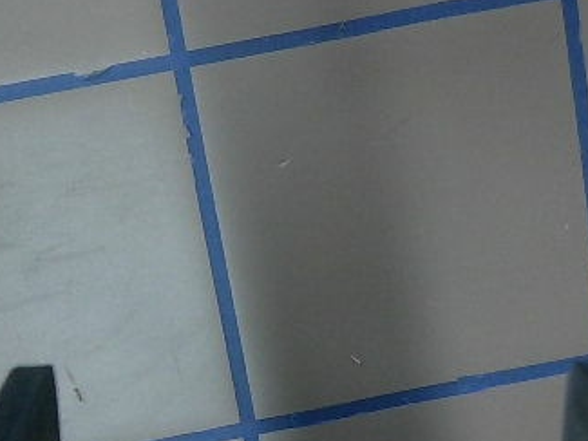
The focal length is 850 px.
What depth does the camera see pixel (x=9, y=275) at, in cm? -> 51.4 cm or so.
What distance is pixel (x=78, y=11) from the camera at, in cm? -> Estimated at 48.9 cm.
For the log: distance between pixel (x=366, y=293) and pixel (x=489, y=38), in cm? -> I'd say 17.4 cm.
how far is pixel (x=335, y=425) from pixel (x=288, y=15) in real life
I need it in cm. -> Best guess: 26.1 cm.
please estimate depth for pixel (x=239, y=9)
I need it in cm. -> 49.8 cm from the camera.
